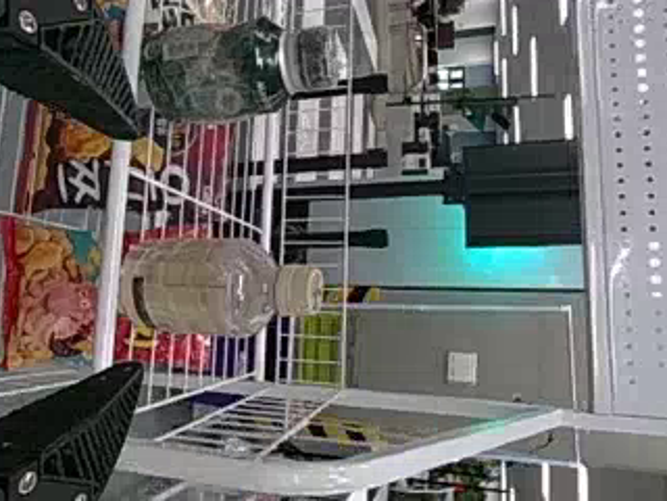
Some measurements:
Question: What is the direct line distance between the spot at pixel (34, 172) and the spot at pixel (376, 188), in centimetres?
Answer: Roughly 106 cm.

Question: Who's farther from the camera here, the spot at pixel (359, 270) or the spot at pixel (636, 410)?
Answer: The spot at pixel (359, 270).

Question: Depth reading at the spot at pixel (576, 418), in centimetres?
Answer: Roughly 43 cm.

